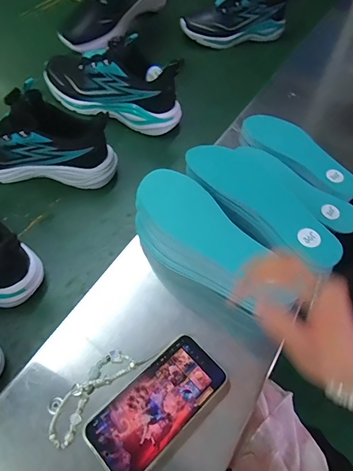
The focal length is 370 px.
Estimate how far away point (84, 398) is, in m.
0.403
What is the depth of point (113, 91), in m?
0.602
